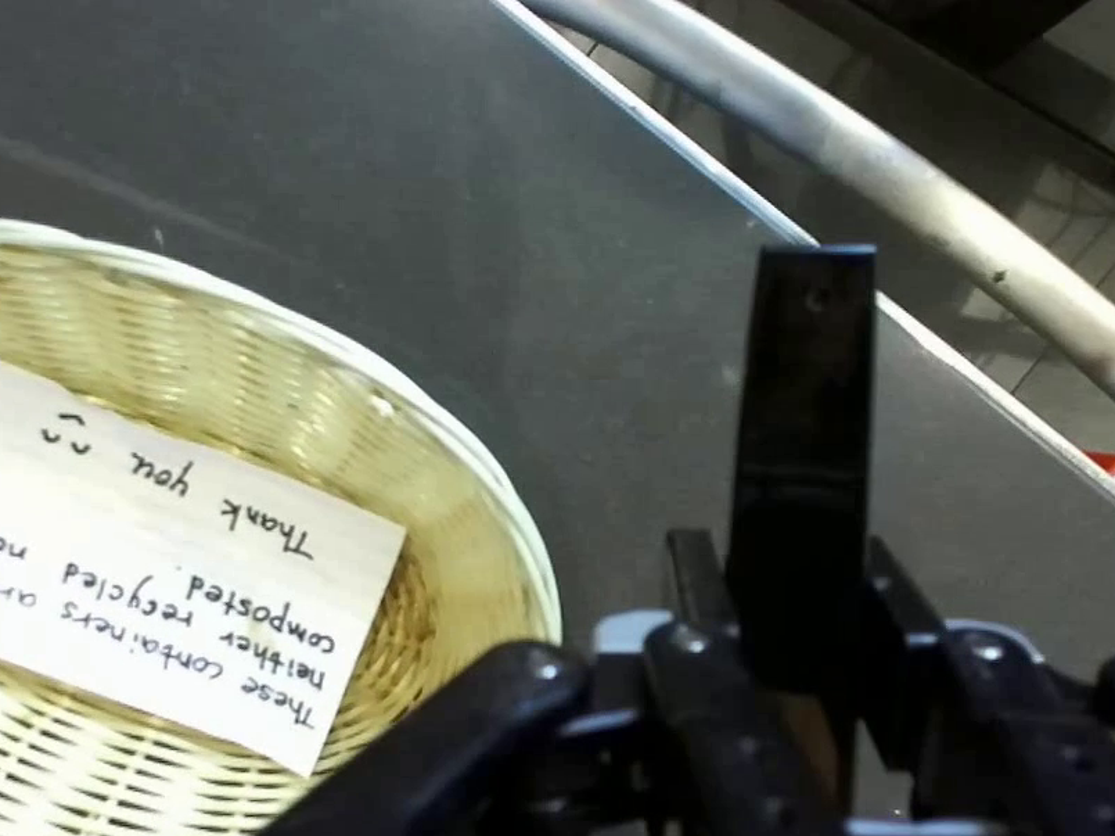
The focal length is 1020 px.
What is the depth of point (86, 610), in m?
0.28
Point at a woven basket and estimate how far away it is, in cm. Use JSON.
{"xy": [18, 802], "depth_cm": 26.6}
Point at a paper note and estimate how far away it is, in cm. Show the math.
Pixel: (147, 570)
Edge pixels: (88, 690), (187, 442)
Apparent size = sqrt((187 - 88)**2 + (690 - 442)**2) = 267 px
Real size ~ 7.4 cm
Depth = focal length * real size / apparent size = 1020 * 7.4 / 267 = 28.3 cm
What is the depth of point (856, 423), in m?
0.16
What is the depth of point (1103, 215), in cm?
118.9
